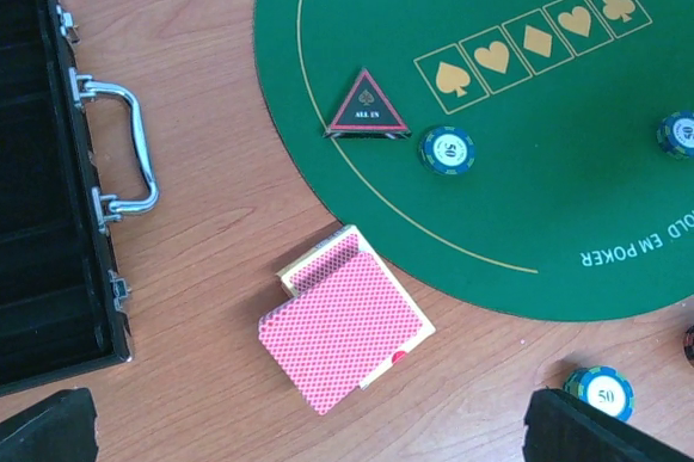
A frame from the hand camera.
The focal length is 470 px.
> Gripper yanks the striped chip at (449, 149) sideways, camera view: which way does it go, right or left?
Left.
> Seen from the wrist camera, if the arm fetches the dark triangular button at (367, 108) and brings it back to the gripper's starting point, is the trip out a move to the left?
No.
